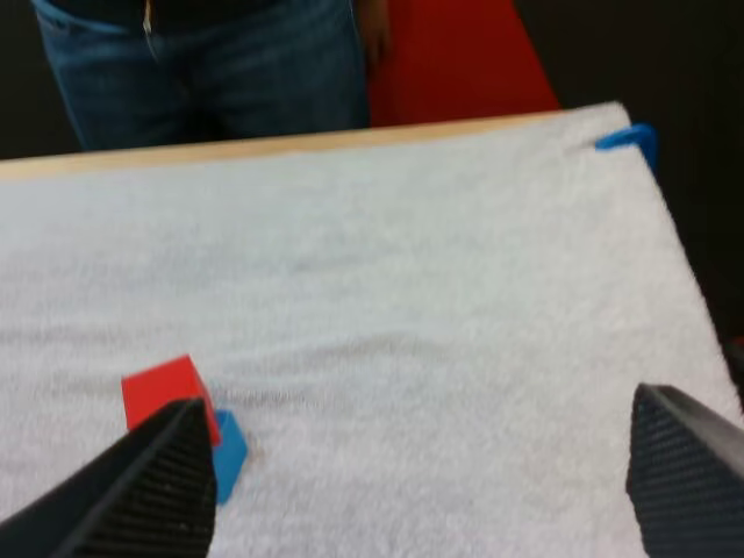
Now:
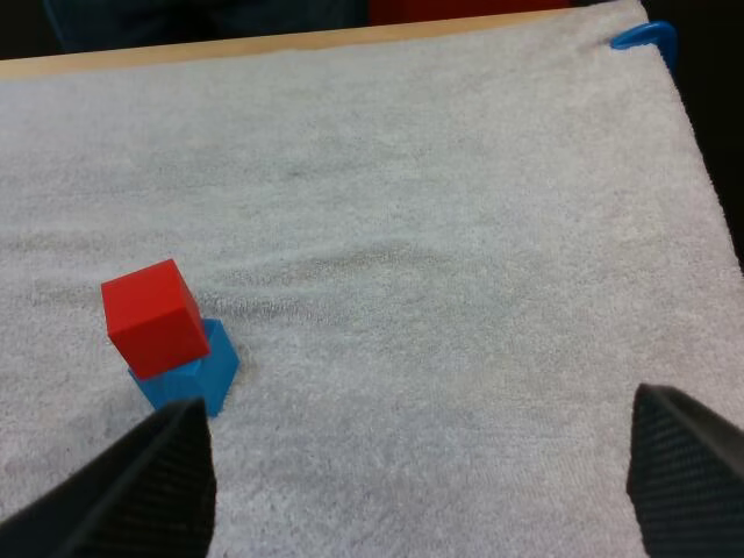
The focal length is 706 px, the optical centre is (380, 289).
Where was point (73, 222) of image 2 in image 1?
[91, 315]
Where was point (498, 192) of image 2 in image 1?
[492, 285]
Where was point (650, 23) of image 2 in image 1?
[631, 127]
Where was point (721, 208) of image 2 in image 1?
[703, 300]
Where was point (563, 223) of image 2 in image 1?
[554, 315]
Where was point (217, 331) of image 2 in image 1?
[228, 421]
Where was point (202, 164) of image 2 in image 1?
[214, 259]
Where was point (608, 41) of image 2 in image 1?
[592, 143]
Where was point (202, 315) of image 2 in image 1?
[214, 405]
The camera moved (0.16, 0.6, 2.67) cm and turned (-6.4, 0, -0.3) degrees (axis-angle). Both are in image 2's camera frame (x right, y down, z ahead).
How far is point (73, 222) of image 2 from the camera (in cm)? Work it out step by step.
Match in image 1: (91, 315)
Lens distortion: small
With the camera's turn undone = (91, 315) rotated by (6.4, 0, 0.3) degrees = (90, 235)
Disparity in x = 90 - 73 = 17 px
Pixels from centre = 90 - 380 = -290 px
Depth = (focal length * move right - pixels from centre * move ahead) / disparity = (706 * 0.16 - (-290) * 2.67) / 17 = (112.96 - (-774.3)) / 17 = 887.26 / 17 = 52.2 cm
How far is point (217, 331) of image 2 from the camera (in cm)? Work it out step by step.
Match in image 1: (228, 421)
Lens distortion: small
With the camera's turn undone = (228, 421) rotated by (6.4, 0, 0.3) degrees = (230, 340)
Disparity in x = 230 - 217 = 13 px
Pixels from centre = 230 - 380 = -150 px
Depth = (focal length * move right - pixels from centre * move ahead) / disparity = (706 * 0.16 - (-150) * 2.67) / 13 = (112.96 - (-400.5)) / 13 = 513.46 / 13 = 39.5 cm
